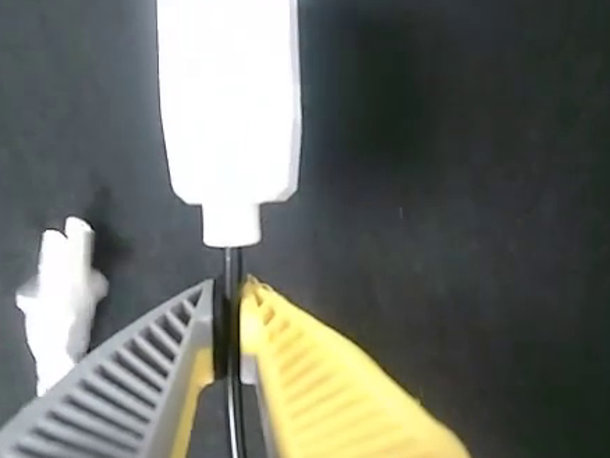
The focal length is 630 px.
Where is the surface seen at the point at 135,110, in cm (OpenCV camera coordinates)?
(-4.0, -2.8, 14.8)

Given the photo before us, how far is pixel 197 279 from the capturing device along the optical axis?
6.29 inches

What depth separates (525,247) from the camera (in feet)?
0.513

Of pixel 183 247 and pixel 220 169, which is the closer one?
pixel 220 169

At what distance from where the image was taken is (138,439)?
0.086 meters

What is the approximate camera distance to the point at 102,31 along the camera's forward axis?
0.469 feet

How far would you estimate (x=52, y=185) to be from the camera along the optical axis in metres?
0.153

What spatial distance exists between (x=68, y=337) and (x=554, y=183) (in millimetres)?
121

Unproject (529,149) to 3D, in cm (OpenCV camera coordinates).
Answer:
(5.1, -1.8, 15.0)

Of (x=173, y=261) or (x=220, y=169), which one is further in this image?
(x=173, y=261)

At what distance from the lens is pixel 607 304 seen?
16.1 cm

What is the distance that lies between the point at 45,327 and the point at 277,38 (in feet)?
0.299

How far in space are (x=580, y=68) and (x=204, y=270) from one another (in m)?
0.099

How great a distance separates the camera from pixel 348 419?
0.308 feet

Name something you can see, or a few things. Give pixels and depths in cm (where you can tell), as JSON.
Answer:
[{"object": "small white two-prong plug", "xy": [61, 299], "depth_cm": 14.8}, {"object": "thin black cable", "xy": [229, 270]}, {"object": "long white block", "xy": [226, 53]}]

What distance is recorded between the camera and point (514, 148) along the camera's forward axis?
150 millimetres
